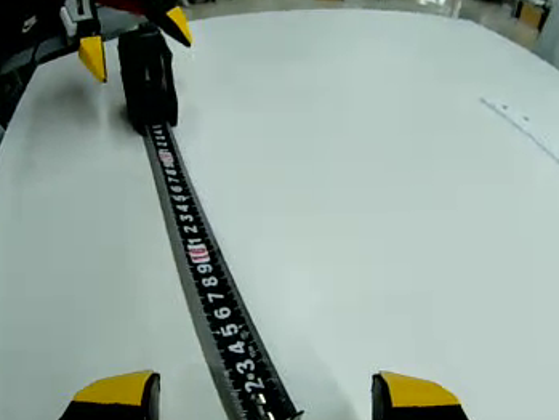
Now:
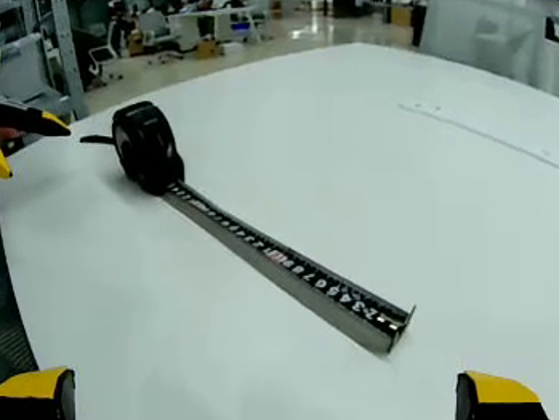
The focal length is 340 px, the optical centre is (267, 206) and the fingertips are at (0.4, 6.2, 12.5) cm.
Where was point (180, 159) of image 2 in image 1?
[175, 98]
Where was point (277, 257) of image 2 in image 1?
[199, 255]
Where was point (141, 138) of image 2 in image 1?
[133, 69]
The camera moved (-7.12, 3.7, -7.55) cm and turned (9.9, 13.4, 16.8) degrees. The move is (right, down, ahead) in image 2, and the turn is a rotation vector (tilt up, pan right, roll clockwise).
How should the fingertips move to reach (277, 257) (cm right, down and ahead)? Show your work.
Same point in image 1: (199, 255)
Lens distortion: small
Corrected for the turn = (199, 255) rotated by (-9.9, -13.4, -16.8) degrees = (135, 355)
Shift in x = 135 - 277 = -142 px
Pixels from centre = 135 - 267 = -132 px
Depth = (focal length * move right - pixels from centre * move ahead) / shift = (340 * (-7.12) - (-132) * (-7.55)) / (-142) = (-2420.8 - 996.6) / (-142) = -3417.4 / (-142) = 24.1 cm
Right of the camera = (x - centre x) * depth / focal length = (277 - 267) * 24.1 / 340 = 0.7 cm
Down from the camera = (y - centre y) * depth / focal length = (257 - 206) * 24.1 / 340 = 3.6 cm
Offset = (right, down, depth) - fingertips = (0.7, 3.6, 24.1) - (0.4, 6.2, 12.5) = (0.3, -2.6, 11.6) cm
Between the fingers? no
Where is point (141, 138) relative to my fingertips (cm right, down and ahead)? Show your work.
Same point in image 1: (133, 69)
Lens distortion: too large to triangulate
Depth by eye: about 30.7 cm
Right of the camera: about -12.1 cm
Down from the camera: about -6.5 cm
Offset = (right, down, depth) - fingertips = (-12.1, -6.5, 30.7) - (0.4, 6.2, 12.5) = (-12.5, -12.7, 18.2) cm
Between the fingers? no
